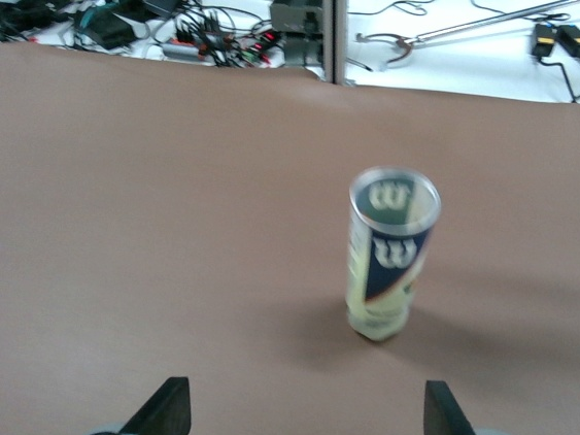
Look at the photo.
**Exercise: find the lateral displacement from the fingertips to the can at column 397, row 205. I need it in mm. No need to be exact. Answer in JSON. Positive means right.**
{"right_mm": 72}

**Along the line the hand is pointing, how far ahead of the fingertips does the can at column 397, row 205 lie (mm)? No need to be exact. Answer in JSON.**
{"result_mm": 232}

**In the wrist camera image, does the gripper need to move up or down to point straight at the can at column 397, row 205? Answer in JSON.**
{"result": "up"}

